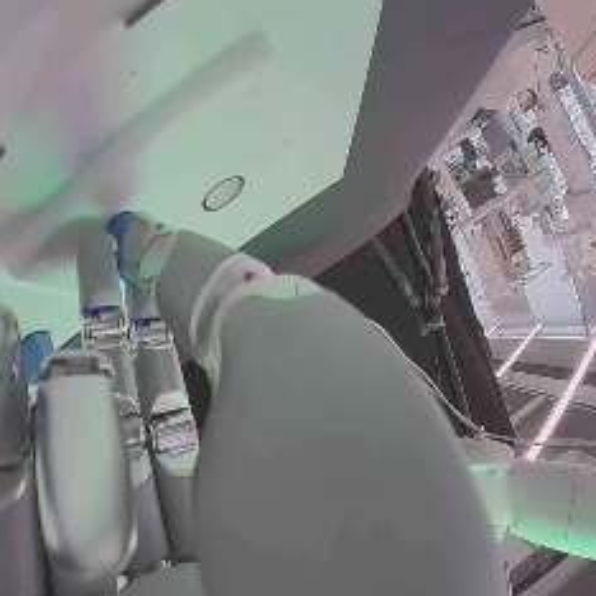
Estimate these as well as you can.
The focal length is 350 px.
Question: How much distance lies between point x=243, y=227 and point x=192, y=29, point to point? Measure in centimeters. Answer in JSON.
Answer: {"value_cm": 14.7}

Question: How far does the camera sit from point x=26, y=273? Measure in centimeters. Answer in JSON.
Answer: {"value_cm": 10.8}

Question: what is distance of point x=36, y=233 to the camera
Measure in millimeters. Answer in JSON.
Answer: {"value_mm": 96}

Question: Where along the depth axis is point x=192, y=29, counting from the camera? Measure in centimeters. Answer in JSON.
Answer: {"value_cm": 7.9}

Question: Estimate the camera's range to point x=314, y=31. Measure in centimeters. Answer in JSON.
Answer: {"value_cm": 11.1}

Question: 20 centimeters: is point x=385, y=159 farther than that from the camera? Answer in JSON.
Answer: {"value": true}

